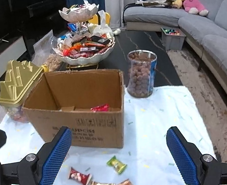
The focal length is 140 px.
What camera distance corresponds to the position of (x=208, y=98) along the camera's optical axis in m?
0.997

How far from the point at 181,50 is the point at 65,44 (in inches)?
58.40

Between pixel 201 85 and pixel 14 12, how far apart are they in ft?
7.416

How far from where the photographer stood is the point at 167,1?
1.831 metres

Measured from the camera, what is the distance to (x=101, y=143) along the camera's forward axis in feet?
1.140

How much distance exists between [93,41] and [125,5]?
2.123 metres

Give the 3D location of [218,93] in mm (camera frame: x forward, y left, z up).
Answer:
(1029, -923, -18)

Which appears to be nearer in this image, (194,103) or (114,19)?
(194,103)

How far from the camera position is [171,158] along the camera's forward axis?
1.065ft

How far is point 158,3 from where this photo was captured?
1.774 metres

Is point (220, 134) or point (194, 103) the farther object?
point (220, 134)

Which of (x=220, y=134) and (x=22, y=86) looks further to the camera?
(x=220, y=134)

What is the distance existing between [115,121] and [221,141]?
0.862 m

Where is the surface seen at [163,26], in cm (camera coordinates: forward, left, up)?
(173.2, -67.7, 88.6)

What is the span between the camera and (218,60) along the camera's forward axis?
849 mm

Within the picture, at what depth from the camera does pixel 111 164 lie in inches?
12.75

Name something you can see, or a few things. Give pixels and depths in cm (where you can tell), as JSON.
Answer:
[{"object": "pale cloth", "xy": [164, 114], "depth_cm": 43.9}, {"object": "dark table", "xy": [140, 41], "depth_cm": 89.4}, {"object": "small green candy", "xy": [116, 164], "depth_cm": 31.9}, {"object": "red packet", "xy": [100, 107]}]

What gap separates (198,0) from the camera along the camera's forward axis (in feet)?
5.944
